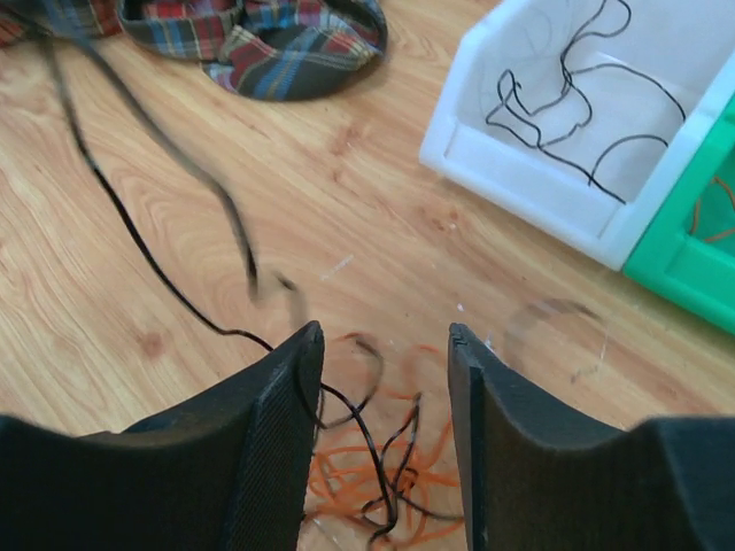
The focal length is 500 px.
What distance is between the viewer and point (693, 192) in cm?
19.6

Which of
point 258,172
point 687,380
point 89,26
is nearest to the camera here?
point 687,380

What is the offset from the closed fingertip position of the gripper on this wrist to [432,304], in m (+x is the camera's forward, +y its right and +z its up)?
(0.107, 0.028, 0.003)

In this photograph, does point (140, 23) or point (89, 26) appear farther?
point (89, 26)

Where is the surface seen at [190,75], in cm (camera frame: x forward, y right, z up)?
(37.3, -13.0, 14.8)

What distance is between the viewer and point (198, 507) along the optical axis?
0.066 meters

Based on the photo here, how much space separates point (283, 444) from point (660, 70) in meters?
0.331

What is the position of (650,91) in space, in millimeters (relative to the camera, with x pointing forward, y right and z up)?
(304, 184, 120)

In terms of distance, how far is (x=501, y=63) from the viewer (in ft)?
0.854

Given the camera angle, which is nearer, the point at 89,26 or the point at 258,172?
the point at 258,172

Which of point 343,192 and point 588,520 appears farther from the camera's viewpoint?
point 343,192

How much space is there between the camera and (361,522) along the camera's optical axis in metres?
0.210

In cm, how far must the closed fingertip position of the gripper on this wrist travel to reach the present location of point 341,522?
10.8

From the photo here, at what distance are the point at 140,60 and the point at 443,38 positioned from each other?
0.761 feet

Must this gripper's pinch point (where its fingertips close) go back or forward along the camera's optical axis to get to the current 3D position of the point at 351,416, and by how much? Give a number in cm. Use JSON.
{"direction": "forward", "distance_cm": 8.4}

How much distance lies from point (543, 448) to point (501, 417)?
0.024m

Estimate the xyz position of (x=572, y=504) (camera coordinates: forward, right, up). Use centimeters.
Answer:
(5.1, 2.2, -2.5)

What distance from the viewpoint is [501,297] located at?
25.3 cm

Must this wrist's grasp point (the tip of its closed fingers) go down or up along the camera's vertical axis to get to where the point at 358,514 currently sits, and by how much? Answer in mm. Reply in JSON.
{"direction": "down", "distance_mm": 84}

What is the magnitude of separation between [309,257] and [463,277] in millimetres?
86

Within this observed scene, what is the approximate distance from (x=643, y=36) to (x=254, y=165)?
0.259 meters

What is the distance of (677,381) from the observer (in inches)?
8.63

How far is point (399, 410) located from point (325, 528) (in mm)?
59

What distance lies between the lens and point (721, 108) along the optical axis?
0.645 ft

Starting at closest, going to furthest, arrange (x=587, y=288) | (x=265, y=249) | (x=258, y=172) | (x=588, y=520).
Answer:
(x=588, y=520) → (x=587, y=288) → (x=265, y=249) → (x=258, y=172)

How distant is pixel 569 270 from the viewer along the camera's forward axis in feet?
0.837

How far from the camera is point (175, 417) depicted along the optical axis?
0.270 ft
